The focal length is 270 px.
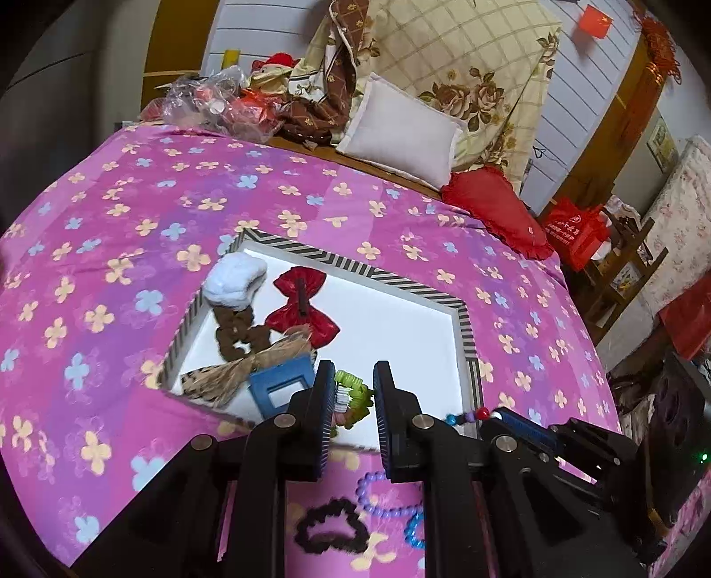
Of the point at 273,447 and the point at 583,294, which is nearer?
the point at 273,447

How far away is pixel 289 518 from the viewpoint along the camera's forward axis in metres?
0.174

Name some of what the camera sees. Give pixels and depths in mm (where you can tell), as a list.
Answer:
- purple bead bracelet (378,499)
- red bow (305,307): 299 mm
- multicoloured bead bracelet (467,419)
- straw-coloured bow (241,374): 214 mm
- brown scrunchie (241,334): 251 mm
- red cushion (494,210): 735 mm

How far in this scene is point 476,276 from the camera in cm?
51.8

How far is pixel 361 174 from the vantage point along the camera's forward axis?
63.8 cm

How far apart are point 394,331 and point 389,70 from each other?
0.955 m

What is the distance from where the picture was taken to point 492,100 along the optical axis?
73.1cm

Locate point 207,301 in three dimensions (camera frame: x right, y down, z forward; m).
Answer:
(-0.158, 0.003, 0.261)

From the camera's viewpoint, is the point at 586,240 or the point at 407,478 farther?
the point at 586,240

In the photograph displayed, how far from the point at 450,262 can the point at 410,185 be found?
0.425m

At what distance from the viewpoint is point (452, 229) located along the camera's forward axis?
23.75 inches

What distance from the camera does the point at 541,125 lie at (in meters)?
0.836

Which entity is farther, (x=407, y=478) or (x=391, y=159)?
(x=391, y=159)

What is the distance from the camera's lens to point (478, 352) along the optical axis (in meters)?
0.379

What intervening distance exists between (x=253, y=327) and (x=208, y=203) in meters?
0.270

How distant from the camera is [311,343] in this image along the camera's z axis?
0.283 m

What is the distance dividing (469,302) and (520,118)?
853 mm

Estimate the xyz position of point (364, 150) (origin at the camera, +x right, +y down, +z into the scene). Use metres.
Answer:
(0.026, -0.478, 0.788)
